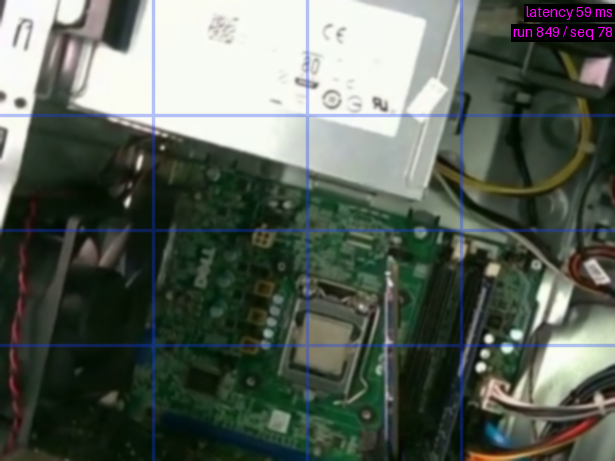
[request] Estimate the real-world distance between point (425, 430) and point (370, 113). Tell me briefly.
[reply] Roughly 21.5 cm.
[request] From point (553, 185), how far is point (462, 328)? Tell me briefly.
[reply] Somewhere around 9.9 cm.
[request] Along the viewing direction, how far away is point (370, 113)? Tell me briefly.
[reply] Maybe 19.6 cm.
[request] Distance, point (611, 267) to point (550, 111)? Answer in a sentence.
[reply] I'd say 10.6 cm.
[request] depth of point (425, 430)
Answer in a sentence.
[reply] The camera is 32.9 cm from point (425, 430).
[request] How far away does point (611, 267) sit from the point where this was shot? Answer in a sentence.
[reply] That's 28.1 cm.
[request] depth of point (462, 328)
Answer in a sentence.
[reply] The camera is 32.7 cm from point (462, 328).
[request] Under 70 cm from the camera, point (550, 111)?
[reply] Yes
